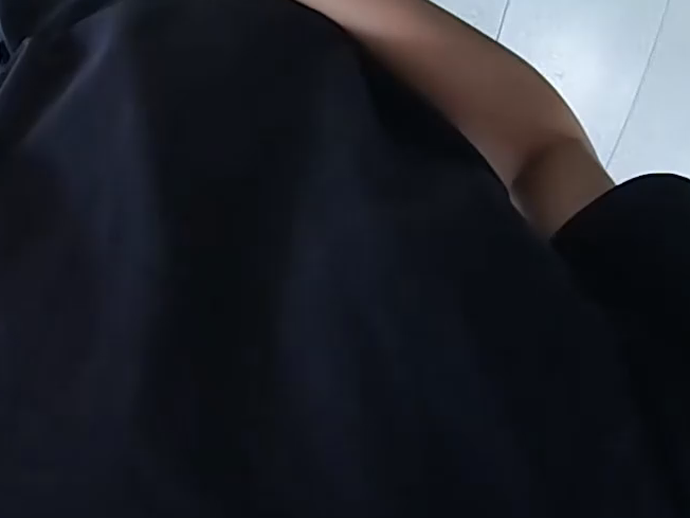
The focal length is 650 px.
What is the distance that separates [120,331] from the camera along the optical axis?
21.5 cm

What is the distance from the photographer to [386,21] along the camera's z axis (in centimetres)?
36.5

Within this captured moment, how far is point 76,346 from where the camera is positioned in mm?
210

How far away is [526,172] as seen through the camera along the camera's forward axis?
0.382 m

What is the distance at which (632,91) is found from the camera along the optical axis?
1.897 metres

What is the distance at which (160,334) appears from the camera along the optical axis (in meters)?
0.215

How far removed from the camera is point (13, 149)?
271 millimetres

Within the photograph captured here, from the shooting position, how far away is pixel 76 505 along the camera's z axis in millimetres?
174
